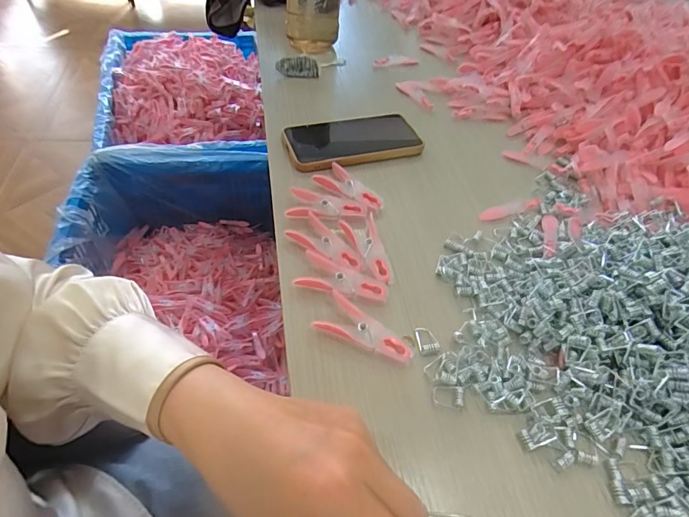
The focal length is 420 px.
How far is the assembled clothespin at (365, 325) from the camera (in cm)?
32.6
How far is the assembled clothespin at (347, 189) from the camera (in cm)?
43.2
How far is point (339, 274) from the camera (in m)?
0.348
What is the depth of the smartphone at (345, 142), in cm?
49.4
